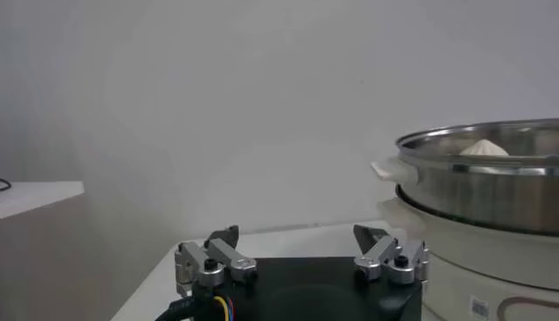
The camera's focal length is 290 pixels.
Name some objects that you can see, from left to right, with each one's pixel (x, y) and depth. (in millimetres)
1. white electric cooker: [476, 273]; 298 mm
2. stainless steel steamer pot: [519, 192]; 253 mm

